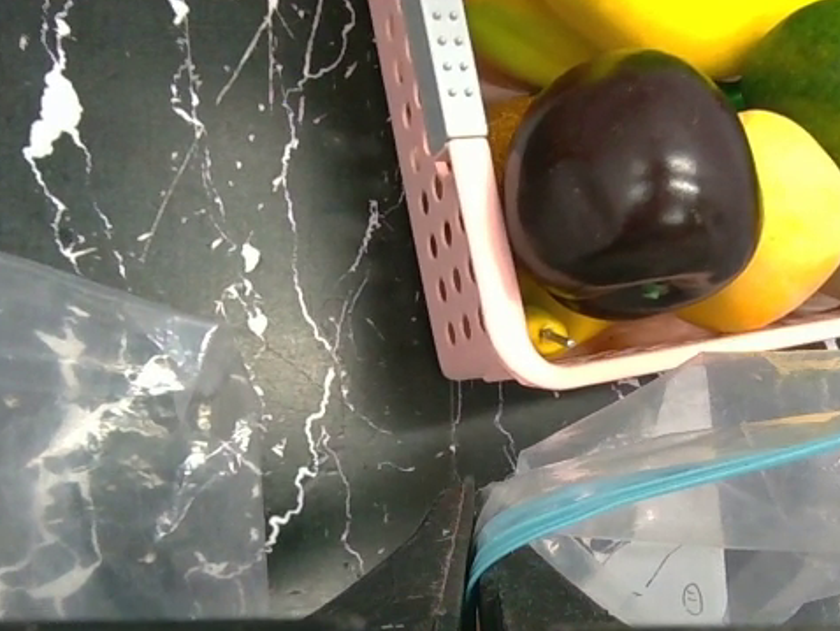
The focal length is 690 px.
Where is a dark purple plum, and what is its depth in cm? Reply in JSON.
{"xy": [631, 185], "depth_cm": 14.8}
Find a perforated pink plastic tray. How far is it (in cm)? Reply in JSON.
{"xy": [426, 51], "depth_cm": 16.7}
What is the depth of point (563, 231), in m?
0.154
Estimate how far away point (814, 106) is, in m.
0.201
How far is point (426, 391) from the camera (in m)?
0.249
